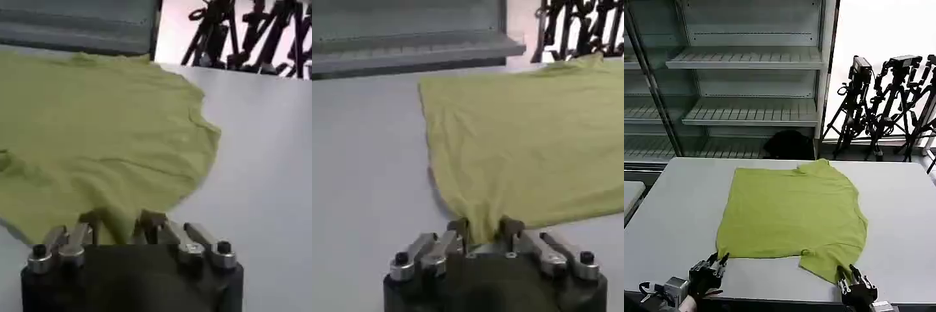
Tell me the distance from the viewpoint to pixel (290, 149). Give it in millimetres. Number only. Answer: 342
I want to know how far pixel (269, 122) is from the camera. Give it in millimetres. Number only. Answer: 390
Say which is nearer to the lens: pixel (157, 81) or pixel (136, 101). Answer: pixel (136, 101)
Looking at this photo, what's the depth of the green cloth at (78, 127)? Give it in millimetres. Number only. Answer: 307
